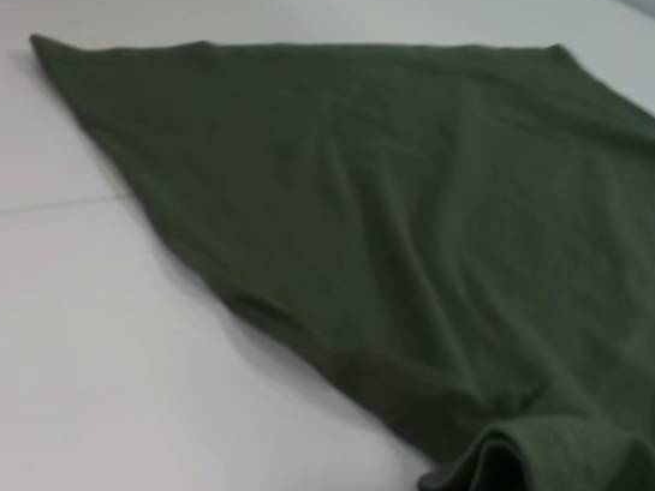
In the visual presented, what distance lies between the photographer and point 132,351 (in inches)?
12.06

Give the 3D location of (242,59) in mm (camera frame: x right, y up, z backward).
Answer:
(-65, 142, -560)

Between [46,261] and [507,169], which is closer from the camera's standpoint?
[46,261]

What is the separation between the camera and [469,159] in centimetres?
51.7

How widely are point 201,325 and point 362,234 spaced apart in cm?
12.0

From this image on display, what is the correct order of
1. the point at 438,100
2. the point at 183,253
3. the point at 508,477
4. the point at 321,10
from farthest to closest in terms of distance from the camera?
the point at 321,10
the point at 438,100
the point at 183,253
the point at 508,477

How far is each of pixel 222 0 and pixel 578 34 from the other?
421mm

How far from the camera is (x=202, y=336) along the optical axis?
1.056 feet

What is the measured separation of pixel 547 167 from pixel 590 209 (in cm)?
5.3

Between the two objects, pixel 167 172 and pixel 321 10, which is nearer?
pixel 167 172

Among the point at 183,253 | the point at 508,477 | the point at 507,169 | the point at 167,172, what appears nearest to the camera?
the point at 508,477

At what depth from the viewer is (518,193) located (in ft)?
1.612

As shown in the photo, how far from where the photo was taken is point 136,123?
456 mm

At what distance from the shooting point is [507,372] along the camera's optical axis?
339 mm

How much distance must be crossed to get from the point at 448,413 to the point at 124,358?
13.6cm

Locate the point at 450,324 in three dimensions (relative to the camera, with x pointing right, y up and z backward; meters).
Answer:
(0.060, -0.039, -0.357)

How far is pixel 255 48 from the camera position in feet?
1.898

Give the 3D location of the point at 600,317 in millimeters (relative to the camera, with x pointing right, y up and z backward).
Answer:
(145, -39, -394)

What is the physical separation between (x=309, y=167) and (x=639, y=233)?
219 millimetres

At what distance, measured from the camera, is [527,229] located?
1.492 feet

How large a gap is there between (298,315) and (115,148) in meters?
0.166

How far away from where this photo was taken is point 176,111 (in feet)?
1.568

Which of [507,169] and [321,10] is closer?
[507,169]
